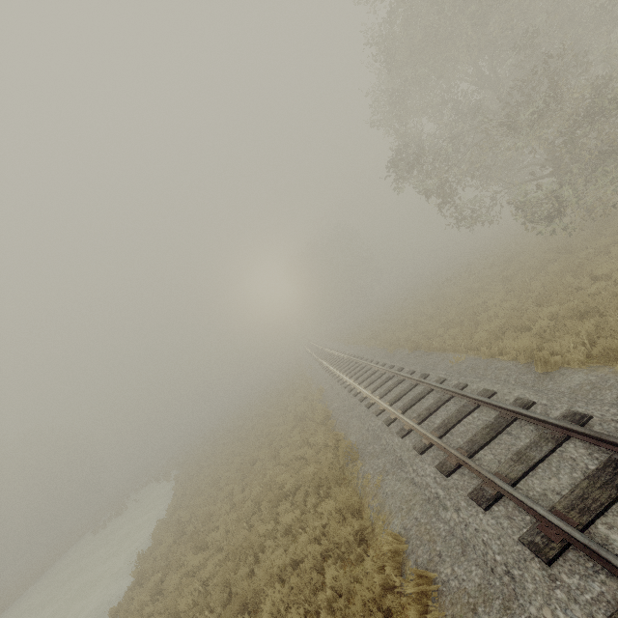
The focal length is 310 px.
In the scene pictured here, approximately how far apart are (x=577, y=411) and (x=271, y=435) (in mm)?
17394

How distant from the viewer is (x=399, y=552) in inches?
226

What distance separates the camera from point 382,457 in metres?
8.82

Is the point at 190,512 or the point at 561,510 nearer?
the point at 561,510

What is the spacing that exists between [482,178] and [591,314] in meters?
16.0

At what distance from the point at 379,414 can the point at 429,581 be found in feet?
21.0

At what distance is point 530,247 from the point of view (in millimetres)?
20250

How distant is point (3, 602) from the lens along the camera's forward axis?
92.8 ft

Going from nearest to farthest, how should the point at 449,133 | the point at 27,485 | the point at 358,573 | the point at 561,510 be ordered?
the point at 561,510, the point at 358,573, the point at 449,133, the point at 27,485

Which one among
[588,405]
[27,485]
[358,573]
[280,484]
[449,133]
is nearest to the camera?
[588,405]

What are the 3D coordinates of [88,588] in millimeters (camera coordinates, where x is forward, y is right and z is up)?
(18688, -13344, -16906)

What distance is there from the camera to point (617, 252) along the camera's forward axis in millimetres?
11273

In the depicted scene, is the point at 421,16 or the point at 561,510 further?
the point at 421,16

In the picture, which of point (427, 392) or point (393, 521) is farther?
point (427, 392)

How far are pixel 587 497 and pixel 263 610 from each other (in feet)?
21.9

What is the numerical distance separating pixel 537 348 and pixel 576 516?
247 inches

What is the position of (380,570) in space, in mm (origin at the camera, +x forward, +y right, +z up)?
(6180, 1439, -5224)

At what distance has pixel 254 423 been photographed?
2698 centimetres

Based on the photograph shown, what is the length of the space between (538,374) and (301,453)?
9.53m
